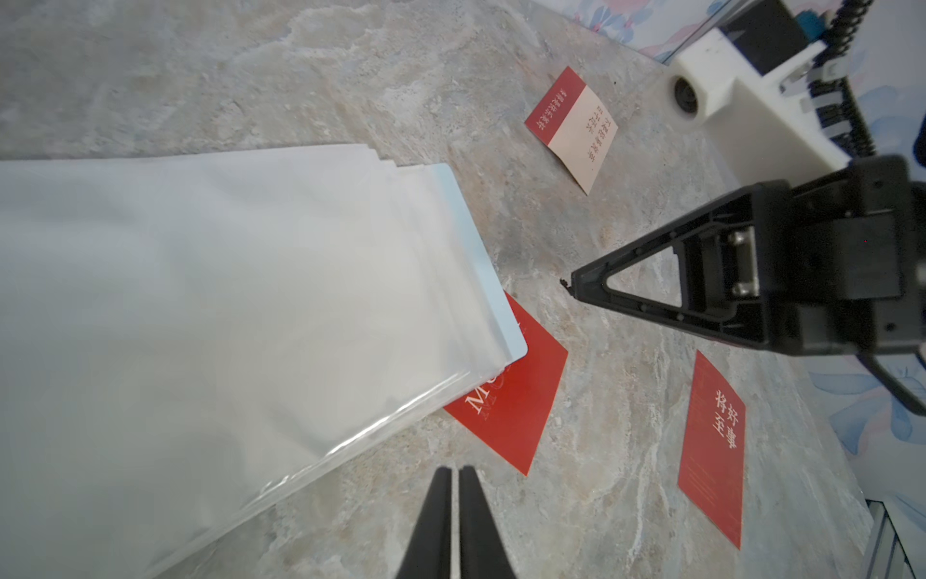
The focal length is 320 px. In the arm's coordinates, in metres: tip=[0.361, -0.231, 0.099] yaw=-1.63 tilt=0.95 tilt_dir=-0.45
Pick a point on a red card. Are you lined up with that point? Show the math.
Red card: at (503, 411)
Where the gripper would land if lowered straight down: (377, 459)
Error right in the picture ~ 0.080 m
Error up in the picture ~ 0.024 m
Picture right, in the arm's axes = (cos(yaw), sin(yaw)) = (cos(-1.63), sin(-1.63)) = (-0.059, -0.998)
Picture up, in the arm's axes = (-sin(yaw), cos(yaw)) = (0.998, -0.059)
Move = error right * picture right + error up * picture up = 0.080 * (-0.059, -0.998) + 0.024 * (0.998, -0.059) = (0.019, -0.081) m
Target = tip + move = (0.361, -0.231) + (0.019, -0.081) = (0.380, -0.312) m
Length of the move = sqrt(0.019**2 + (-0.081)**2) = 0.083 m
Lined up (within 0.02 m)? 0.083 >= 0.02, so no
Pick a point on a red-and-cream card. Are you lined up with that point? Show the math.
Red-and-cream card: at (570, 121)
Where the gripper would land if lowered straight down: (377, 459)
Error right in the picture ~ 0.179 m
Error up in the picture ~ 0.301 m
Picture right, in the arm's axes = (cos(yaw), sin(yaw)) = (cos(-1.63), sin(-1.63)) = (-0.059, -0.998)
Picture up, in the arm's axes = (-sin(yaw), cos(yaw)) = (0.998, -0.059)
Move = error right * picture right + error up * picture up = 0.179 * (-0.059, -0.998) + 0.301 * (0.998, -0.059) = (0.290, -0.196) m
Target = tip + move = (0.361, -0.231) + (0.290, -0.196) = (0.651, -0.427) m
Length of the move = sqrt(0.290**2 + (-0.196)**2) = 0.350 m
Lined up (within 0.02 m)? 0.350 >= 0.02, so no
